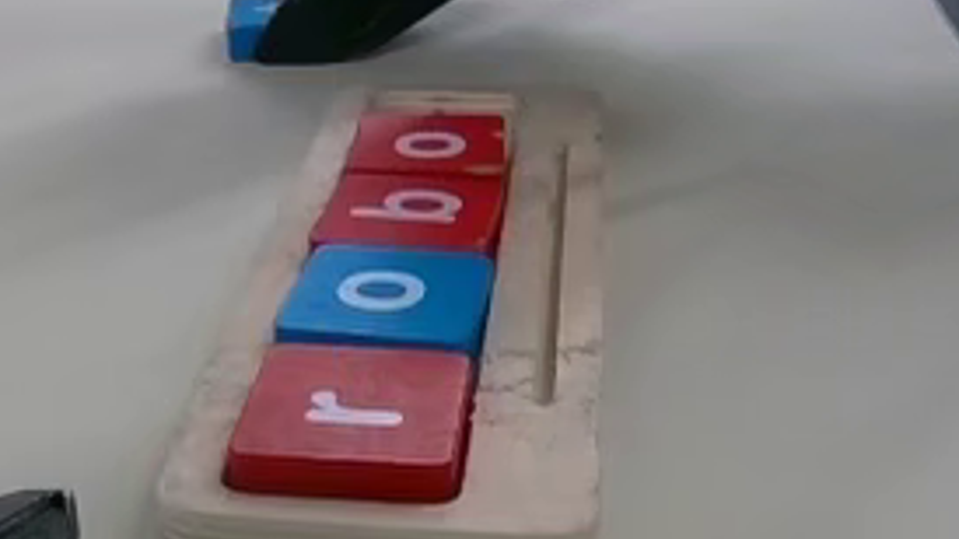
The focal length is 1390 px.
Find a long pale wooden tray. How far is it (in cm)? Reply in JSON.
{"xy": [526, 516], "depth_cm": 17.6}
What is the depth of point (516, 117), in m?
0.289
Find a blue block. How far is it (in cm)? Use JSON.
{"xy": [400, 299], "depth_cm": 21.4}
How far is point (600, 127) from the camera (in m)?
0.295
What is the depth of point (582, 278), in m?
0.230
